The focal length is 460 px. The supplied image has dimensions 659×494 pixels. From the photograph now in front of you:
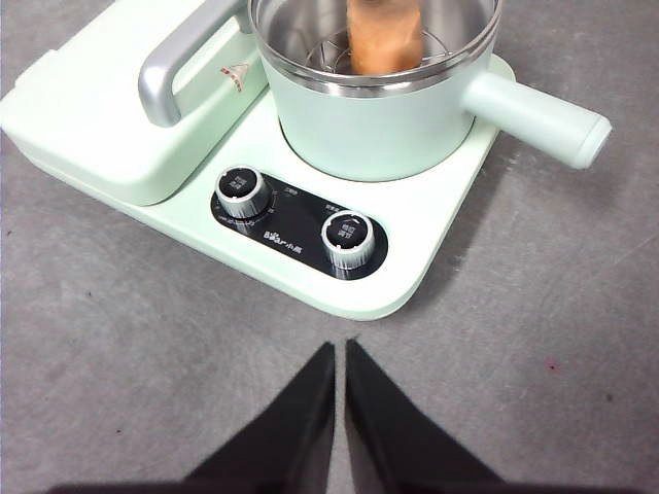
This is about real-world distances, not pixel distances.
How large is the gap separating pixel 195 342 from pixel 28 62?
16.43 inches

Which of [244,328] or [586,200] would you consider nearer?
[244,328]

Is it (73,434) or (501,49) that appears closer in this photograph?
(73,434)

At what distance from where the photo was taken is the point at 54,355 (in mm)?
349

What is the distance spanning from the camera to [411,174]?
0.332 m

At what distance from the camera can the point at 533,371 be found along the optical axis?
312 millimetres

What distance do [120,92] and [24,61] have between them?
27.6cm

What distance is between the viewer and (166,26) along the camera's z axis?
0.396 meters

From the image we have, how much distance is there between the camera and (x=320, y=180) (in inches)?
13.37

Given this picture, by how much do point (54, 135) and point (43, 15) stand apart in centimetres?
34.6

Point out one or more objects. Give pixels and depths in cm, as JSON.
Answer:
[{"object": "orange-brown potato", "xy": [383, 35], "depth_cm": 28.8}, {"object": "steamer", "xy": [371, 128], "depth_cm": 28.6}]

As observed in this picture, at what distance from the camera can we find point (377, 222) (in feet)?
1.035

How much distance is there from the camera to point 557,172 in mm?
390

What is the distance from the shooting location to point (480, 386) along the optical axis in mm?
311

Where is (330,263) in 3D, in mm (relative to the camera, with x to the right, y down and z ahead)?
(-5, 12, 302)

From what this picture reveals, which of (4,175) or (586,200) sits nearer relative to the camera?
(586,200)

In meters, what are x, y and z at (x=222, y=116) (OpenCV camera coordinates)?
(-0.087, -0.098, 0.355)

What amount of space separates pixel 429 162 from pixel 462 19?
10.2 centimetres
